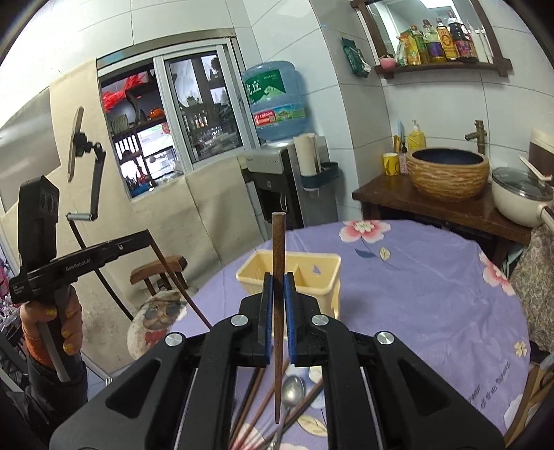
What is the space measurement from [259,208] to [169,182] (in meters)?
0.534

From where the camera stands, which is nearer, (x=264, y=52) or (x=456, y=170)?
(x=456, y=170)

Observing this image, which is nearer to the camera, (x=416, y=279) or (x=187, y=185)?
(x=416, y=279)

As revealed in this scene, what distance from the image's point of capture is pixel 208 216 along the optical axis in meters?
1.087

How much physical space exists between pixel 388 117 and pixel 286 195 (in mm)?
751

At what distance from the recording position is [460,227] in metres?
0.526

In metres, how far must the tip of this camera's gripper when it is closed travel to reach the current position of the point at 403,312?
0.325

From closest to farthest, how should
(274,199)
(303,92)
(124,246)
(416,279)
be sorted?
(124,246), (416,279), (303,92), (274,199)

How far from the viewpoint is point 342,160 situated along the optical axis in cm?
95.2

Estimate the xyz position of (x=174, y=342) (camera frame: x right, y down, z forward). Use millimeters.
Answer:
(-34, 40, 57)

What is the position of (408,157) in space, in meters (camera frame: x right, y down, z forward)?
(0.517, -0.259, 0.697)

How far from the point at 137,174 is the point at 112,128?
0.311m

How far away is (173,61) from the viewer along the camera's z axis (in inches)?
31.36

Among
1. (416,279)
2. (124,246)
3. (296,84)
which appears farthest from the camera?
(296,84)

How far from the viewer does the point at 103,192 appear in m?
0.754

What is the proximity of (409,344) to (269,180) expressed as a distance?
2.939ft

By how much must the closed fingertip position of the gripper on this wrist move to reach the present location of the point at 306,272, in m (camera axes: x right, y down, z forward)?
(0.046, 0.040, 0.195)

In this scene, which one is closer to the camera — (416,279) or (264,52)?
(416,279)

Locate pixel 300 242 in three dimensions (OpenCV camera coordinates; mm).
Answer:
(70, 56, 618)

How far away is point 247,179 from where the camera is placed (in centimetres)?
116.1

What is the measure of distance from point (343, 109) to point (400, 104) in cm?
41.6

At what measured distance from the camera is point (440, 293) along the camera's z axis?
31.1cm

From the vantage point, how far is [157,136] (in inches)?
39.47

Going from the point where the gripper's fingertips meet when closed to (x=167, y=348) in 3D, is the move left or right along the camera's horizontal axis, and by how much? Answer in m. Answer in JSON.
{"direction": "left", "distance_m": 0.037}

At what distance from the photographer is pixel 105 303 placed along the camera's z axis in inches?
32.87

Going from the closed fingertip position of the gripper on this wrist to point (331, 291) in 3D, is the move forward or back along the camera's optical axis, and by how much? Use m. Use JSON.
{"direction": "forward", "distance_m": 0.119}

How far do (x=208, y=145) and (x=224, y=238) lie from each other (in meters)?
0.525
